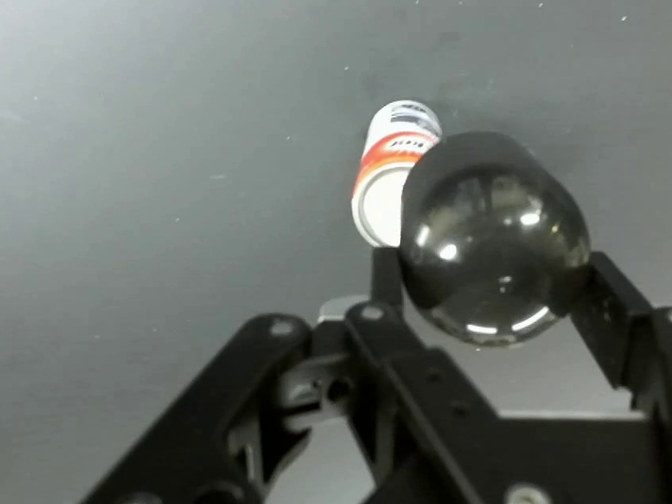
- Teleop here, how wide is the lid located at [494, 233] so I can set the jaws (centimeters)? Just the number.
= 5.7
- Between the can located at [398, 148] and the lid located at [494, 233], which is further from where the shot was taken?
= can
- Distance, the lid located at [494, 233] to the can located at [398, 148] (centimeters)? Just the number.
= 16.7
